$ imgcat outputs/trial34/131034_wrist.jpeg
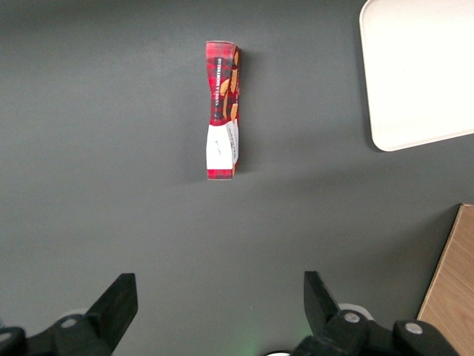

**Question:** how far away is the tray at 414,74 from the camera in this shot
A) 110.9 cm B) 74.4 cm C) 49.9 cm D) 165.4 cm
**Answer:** C)

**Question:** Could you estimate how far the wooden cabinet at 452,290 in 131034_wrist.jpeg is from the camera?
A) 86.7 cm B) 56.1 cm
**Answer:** B)

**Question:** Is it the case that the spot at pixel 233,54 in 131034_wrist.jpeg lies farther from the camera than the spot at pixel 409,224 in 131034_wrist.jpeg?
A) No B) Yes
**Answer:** A)

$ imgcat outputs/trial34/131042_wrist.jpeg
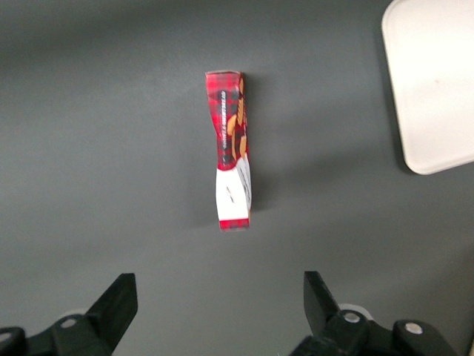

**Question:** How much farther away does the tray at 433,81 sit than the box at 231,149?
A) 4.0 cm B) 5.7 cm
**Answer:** B)

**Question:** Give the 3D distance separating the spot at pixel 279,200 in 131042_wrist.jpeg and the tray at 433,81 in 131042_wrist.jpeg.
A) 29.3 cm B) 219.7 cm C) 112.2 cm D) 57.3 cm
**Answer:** A)

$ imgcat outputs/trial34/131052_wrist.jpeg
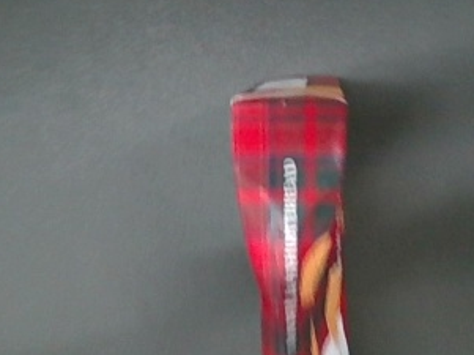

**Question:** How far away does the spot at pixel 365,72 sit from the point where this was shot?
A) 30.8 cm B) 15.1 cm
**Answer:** A)

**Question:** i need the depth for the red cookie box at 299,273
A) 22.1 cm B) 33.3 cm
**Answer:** A)

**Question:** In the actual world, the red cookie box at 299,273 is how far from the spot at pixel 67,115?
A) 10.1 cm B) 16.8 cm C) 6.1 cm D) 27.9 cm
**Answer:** B)

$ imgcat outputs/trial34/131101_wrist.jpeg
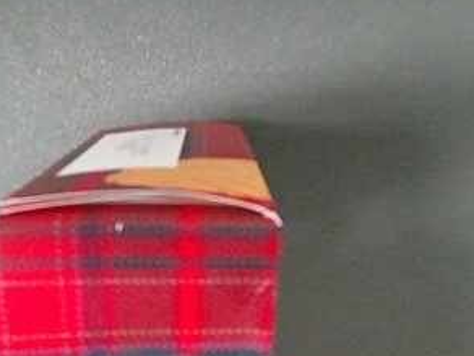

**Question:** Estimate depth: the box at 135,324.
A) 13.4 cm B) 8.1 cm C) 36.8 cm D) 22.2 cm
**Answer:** B)

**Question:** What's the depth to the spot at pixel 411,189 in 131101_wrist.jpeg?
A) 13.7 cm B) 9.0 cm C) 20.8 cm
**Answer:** C)

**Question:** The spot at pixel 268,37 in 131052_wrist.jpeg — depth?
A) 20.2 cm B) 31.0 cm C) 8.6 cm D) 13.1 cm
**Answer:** B)

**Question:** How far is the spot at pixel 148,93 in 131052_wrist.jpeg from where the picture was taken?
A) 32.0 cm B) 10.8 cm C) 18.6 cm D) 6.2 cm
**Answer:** A)

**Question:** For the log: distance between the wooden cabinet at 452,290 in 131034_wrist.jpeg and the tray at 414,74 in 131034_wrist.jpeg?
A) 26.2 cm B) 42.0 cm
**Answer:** B)

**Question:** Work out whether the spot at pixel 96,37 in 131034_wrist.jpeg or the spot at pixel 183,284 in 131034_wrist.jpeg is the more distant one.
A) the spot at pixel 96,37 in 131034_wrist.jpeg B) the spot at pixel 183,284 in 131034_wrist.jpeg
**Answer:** B)

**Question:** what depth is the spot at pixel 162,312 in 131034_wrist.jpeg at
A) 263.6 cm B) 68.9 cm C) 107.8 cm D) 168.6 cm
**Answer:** B)

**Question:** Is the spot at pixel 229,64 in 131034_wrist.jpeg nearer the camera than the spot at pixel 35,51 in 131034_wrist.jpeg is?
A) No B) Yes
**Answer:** B)

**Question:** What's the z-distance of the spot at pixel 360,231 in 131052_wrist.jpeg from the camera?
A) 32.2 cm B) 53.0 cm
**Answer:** A)

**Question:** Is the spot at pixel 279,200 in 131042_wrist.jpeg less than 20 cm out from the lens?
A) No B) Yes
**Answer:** A)

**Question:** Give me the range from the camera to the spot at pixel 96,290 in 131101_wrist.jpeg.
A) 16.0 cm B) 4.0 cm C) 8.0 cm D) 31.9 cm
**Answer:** C)

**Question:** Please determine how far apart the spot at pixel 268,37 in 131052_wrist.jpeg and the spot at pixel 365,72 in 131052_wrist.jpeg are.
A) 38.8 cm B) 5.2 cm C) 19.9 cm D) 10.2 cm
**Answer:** B)

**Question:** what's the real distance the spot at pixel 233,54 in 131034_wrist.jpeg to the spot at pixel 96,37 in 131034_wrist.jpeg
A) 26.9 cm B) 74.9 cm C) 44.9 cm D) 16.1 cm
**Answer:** A)

